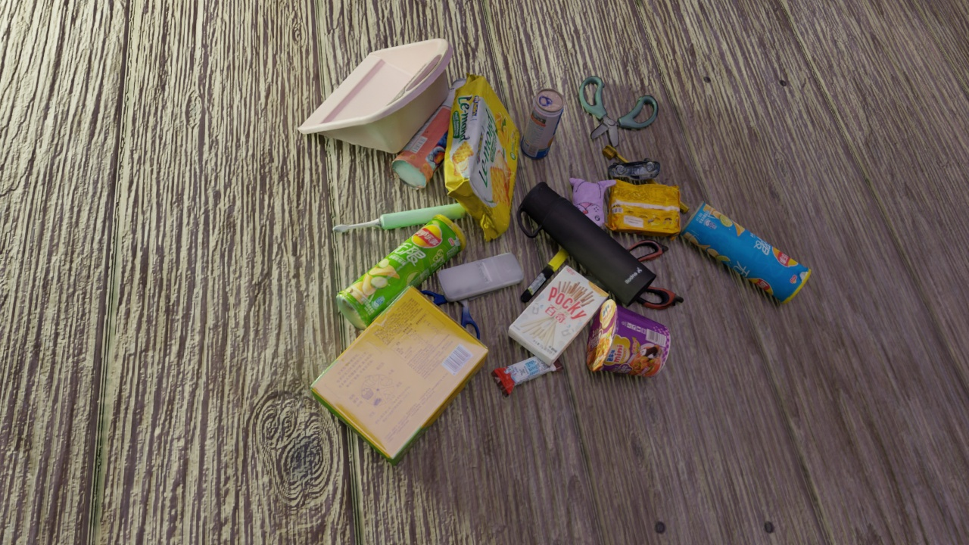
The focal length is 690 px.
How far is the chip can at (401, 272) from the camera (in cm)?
107.9
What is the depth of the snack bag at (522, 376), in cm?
105.4
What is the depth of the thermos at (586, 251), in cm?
113.2
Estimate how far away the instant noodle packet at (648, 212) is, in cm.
120.3
